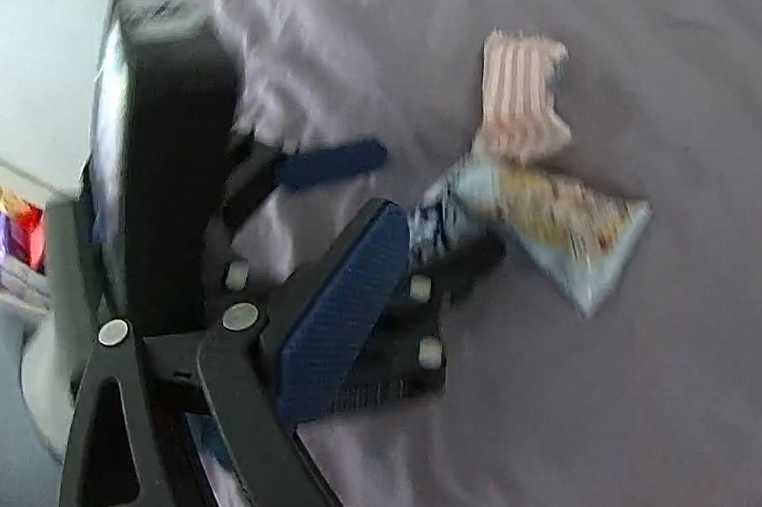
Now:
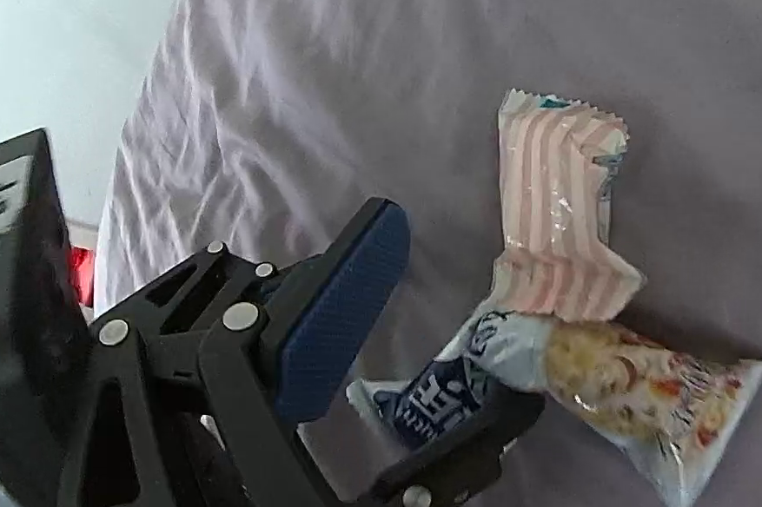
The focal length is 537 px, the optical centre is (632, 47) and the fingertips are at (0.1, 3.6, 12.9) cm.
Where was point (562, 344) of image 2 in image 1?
[512, 173]
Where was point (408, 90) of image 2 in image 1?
[422, 27]
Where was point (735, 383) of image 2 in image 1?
[625, 213]
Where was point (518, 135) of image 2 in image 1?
[496, 58]
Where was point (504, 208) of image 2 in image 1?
[484, 101]
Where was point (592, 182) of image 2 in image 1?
[543, 80]
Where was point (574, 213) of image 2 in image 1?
[531, 99]
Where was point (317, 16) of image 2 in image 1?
out of view
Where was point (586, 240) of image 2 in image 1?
[538, 110]
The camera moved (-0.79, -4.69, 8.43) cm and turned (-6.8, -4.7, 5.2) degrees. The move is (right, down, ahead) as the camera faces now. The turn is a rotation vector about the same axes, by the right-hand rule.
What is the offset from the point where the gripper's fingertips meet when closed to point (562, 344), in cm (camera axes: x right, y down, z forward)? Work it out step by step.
In image 1: (512, 173)
Lens distortion: too large to triangulate
Depth by eye: about 11.6 cm
Right of the camera: about -1.7 cm
Down from the camera: about 7.3 cm
Offset = (right, down, depth) - fingertips = (-1.7, 7.3, 11.6) - (0.1, 3.6, 12.9) = (-1.8, 3.7, -1.3) cm
Between the fingers? no
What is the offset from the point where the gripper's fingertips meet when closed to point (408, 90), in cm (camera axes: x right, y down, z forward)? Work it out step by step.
In image 1: (422, 27)
Lens distortion: small
Corrected for the turn = (422, 27) rotated by (6.8, 4.7, -5.2) degrees = (466, -19)
Shift in y = -19 - 90 = -109 px
Pixels from centre = -19 - 47 = -66 px
Depth = (focal length * move down - pixels from centre * move ahead) / shift = (537 * (-4.69) - (-66) * 8.43) / (-109) = (-2518.53 - (-556.38)) / (-109) = -1962.15 / (-109) = 18.0 cm
Right of the camera: about -8.0 cm
Down from the camera: about 1.5 cm
Offset = (right, down, depth) - fingertips = (-8.0, 1.5, 18.0) - (0.1, 3.6, 12.9) = (-8.1, -2.1, 5.1) cm
Between the fingers? no
